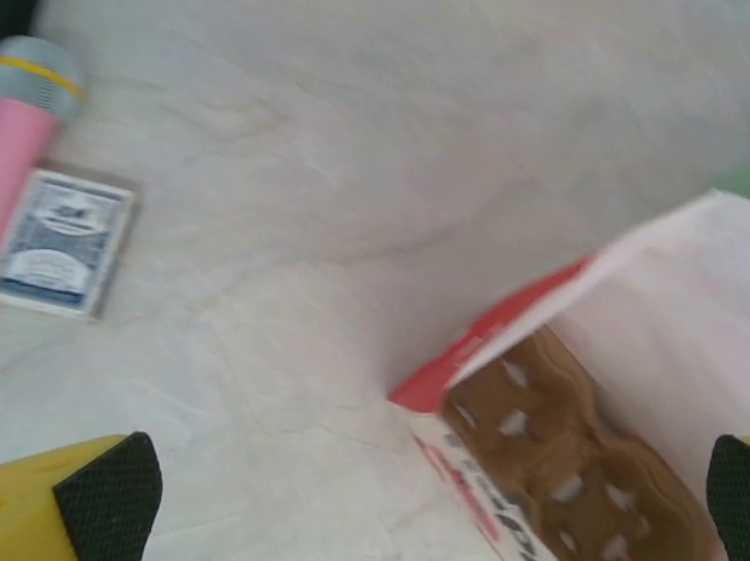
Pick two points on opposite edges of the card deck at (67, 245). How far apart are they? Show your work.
Actual size ≈ 6.8 cm
Edge pixels: (10, 226), (115, 262)
Size in the image = √((115 - 10)² + (262 - 226)²) = 111 px
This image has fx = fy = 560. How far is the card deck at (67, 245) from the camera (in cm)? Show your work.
Depth = focal length · actual size / size in the image = 560 · 6.8 / 111 = 34.3 cm
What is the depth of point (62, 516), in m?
0.071
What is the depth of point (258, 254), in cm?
40.6
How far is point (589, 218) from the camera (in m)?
0.475
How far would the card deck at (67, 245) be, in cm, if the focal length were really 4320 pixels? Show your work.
Depth = focal length · actual size / size in the image = 4320 · 6.8 / 111 = 264.6 cm
